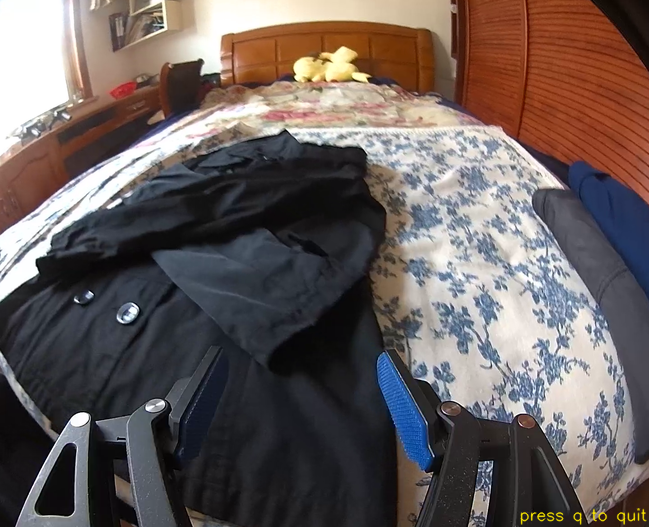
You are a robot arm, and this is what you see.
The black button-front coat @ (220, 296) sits 21 cm from the camera.
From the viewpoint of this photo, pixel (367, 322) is 19 cm away.
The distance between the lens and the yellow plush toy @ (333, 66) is 140 cm.
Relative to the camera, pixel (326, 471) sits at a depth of 12 cm.
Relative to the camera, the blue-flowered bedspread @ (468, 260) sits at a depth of 29 cm.
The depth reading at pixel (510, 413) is 14 cm.
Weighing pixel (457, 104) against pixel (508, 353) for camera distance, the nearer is pixel (508, 353).
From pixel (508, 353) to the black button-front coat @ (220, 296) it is 24 cm.
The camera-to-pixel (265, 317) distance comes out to 19 cm.
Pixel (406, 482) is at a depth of 12 cm.
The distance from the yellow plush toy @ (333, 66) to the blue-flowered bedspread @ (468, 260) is 164 cm.
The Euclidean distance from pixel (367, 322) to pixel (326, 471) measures 11 cm.
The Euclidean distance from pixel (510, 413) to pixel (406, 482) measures 9 cm.
